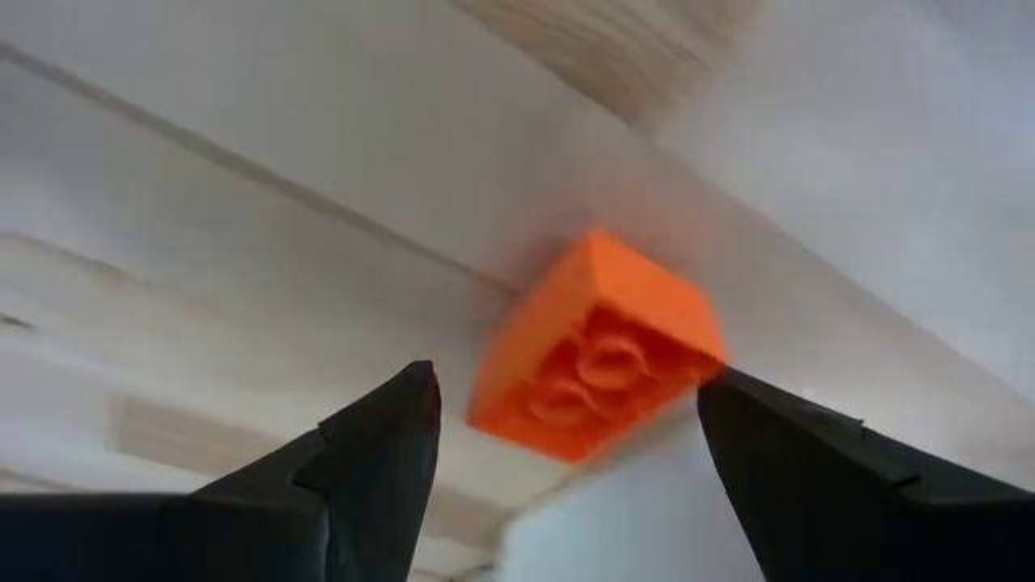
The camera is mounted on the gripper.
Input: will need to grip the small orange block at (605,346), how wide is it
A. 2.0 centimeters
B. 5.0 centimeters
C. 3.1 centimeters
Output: B
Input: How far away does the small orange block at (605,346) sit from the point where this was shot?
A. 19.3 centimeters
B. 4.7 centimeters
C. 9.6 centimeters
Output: C
